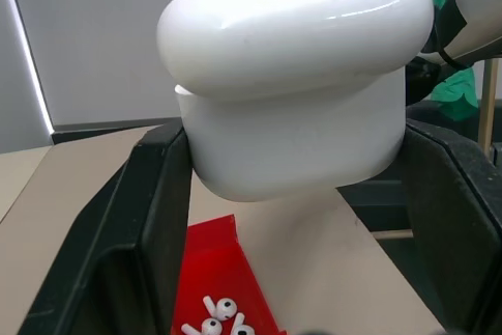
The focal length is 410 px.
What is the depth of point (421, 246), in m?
0.082
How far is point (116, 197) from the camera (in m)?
0.068
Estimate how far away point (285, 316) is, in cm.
29.3
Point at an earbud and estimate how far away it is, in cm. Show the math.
Location: (224, 311)
Endpoints: (206, 307), (236, 310)
Span in the image = sqrt((236 - 206)^2 + (310 - 307)^2) = 30 px
Physical span ≈ 2.3 cm
Depth = focal length * physical span / span in the image = 410 * 2.3 / 30 = 31.4 cm
